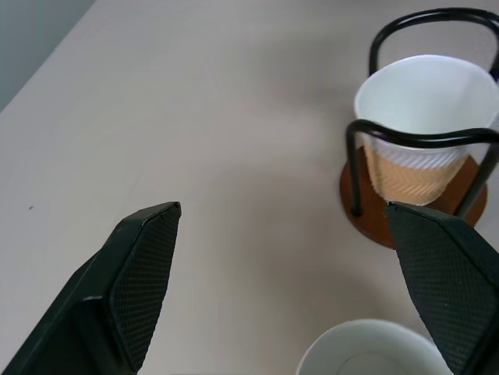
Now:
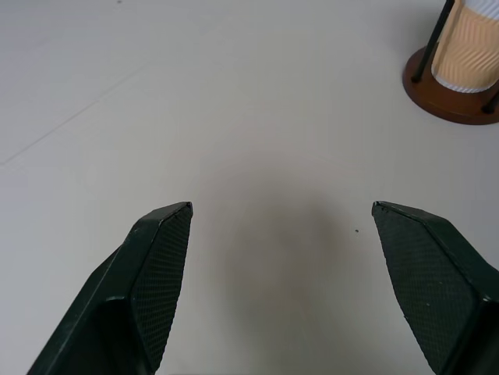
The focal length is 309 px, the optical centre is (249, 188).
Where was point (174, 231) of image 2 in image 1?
on the gripper
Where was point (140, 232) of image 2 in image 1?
on the gripper
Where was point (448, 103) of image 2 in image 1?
hidden
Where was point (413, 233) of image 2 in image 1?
on the gripper
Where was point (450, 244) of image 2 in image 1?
on the gripper
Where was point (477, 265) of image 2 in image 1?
on the gripper
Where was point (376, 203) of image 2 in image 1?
on the gripper
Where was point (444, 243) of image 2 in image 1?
on the gripper
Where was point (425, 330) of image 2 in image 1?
on the gripper
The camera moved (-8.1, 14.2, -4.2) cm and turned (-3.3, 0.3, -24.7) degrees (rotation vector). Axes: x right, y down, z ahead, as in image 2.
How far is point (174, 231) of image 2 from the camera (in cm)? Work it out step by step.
Match in image 1: it moves with the camera, so can't triangulate
Depth by eye: about 8.4 cm
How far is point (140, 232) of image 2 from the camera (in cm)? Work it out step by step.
Match in image 1: it moves with the camera, so can't triangulate
Depth by eye: about 7.3 cm
